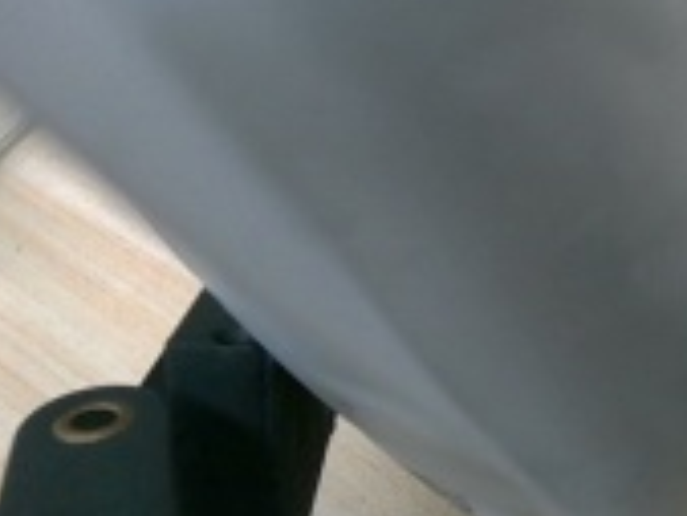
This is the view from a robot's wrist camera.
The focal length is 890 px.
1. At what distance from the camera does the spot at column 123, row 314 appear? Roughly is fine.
0.16 m or so.
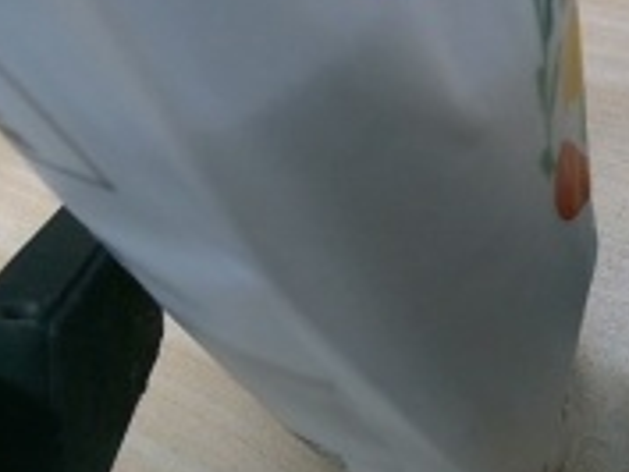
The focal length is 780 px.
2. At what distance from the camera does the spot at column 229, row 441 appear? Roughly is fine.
0.13 m or so.
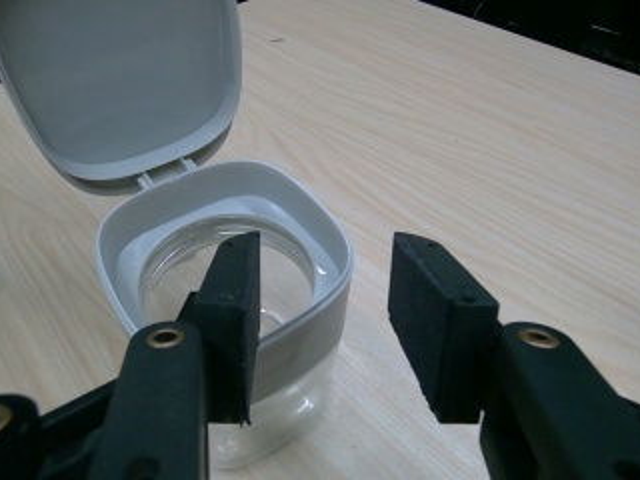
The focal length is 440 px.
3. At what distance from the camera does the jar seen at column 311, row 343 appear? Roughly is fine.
0.13 m or so.
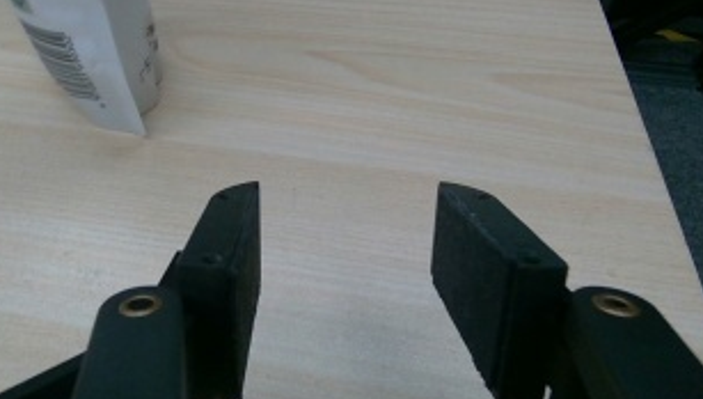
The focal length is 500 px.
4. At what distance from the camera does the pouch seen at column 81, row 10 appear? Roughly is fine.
0.15 m or so.
